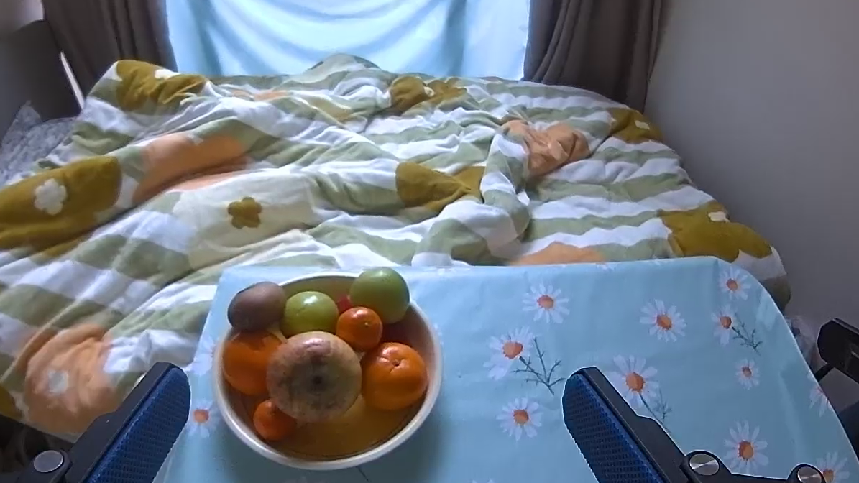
- Can you estimate how wide the kiwi located at (256, 308) actually is?
- Approx. 39 millimeters
- Please tell me the depth of the kiwi located at (256, 308) as seen from the camera.
- Approx. 360 millimeters
